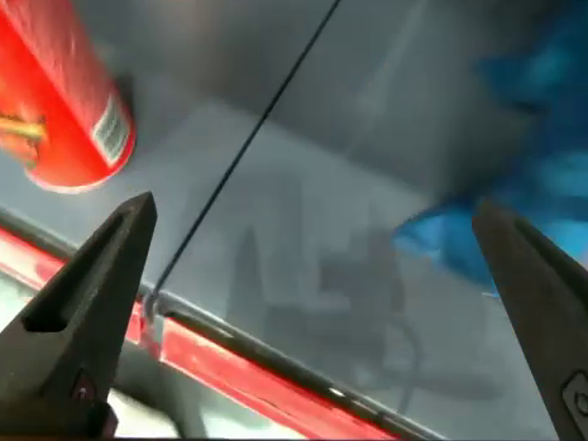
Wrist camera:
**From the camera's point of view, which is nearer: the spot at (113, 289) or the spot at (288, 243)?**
The spot at (113, 289)

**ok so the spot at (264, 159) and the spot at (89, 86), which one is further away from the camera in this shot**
The spot at (264, 159)

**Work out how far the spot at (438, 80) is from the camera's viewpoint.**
27.9 cm

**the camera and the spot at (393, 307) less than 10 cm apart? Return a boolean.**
False

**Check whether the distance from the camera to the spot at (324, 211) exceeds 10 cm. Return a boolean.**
True

